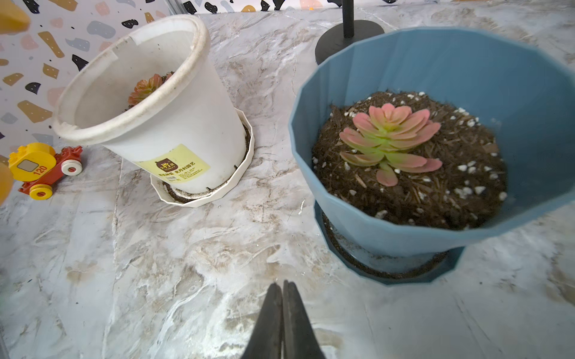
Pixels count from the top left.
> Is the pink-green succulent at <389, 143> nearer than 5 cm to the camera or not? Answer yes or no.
no
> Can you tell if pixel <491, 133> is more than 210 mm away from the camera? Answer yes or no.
no
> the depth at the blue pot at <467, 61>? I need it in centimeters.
I'd say 13.2 cm.
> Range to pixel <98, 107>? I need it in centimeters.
Roughly 22.6 cm from the viewpoint.
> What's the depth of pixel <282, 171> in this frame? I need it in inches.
Its depth is about 10.4 in.
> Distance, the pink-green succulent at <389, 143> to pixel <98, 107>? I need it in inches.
The distance is about 11.7 in.
